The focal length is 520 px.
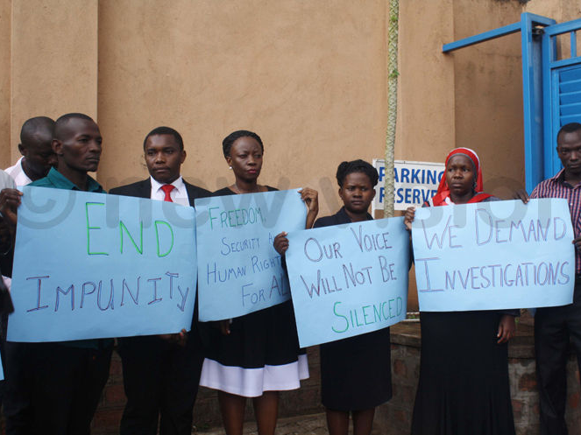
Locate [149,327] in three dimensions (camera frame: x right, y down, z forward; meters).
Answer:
(-0.69, 0.54, 2.57)

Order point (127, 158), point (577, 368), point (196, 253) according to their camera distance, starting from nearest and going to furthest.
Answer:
point (196, 253) → point (577, 368) → point (127, 158)

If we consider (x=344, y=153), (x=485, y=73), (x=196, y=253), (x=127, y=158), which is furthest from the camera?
(x=485, y=73)

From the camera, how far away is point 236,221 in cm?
281

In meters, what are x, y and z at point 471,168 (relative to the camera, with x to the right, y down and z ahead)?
(1.03, -0.28, 2.97)

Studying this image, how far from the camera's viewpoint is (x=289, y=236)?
2824mm

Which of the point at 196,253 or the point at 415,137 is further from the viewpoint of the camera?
the point at 415,137

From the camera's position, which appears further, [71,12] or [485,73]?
[485,73]

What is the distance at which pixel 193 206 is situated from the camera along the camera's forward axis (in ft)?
9.59

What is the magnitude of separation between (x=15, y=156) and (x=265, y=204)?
76.7 inches

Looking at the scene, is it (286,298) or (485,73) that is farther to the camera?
(485,73)

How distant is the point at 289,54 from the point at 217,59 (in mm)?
709

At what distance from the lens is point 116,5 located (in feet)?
13.7

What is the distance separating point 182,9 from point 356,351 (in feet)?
10.4

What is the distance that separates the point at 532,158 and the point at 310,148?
2052mm

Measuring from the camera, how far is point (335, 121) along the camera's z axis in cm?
505

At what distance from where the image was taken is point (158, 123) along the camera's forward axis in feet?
14.0

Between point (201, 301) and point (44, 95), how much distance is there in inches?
83.4

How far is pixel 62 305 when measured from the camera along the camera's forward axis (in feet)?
7.74

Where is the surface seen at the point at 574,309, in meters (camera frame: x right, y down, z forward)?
(1.67, 0.54, 3.06)

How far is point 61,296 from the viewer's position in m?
2.36

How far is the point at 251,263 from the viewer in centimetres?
285

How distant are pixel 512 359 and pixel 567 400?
439 mm
